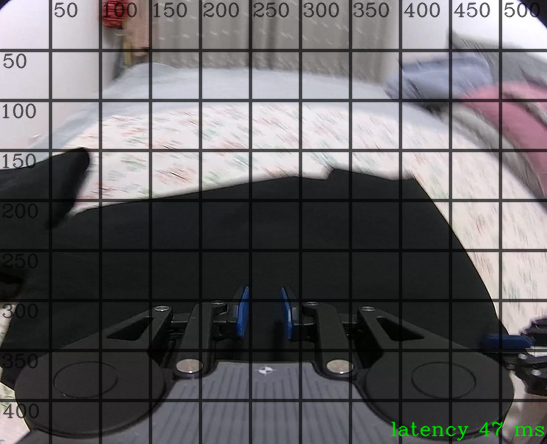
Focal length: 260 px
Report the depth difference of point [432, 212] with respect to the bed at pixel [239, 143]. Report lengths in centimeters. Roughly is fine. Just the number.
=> -9
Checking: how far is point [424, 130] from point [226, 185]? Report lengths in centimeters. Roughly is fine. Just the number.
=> 66
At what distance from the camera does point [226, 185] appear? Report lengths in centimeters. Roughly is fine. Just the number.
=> 29
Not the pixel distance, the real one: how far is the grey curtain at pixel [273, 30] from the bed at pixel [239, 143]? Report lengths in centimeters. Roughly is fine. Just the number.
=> 208
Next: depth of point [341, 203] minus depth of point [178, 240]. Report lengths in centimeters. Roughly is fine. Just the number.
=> 6
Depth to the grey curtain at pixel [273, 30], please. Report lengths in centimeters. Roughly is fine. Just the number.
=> 170
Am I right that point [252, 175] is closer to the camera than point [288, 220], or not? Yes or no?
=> no
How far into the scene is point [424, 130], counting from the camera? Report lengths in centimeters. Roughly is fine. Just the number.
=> 61
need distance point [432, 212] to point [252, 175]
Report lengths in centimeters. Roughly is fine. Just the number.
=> 24
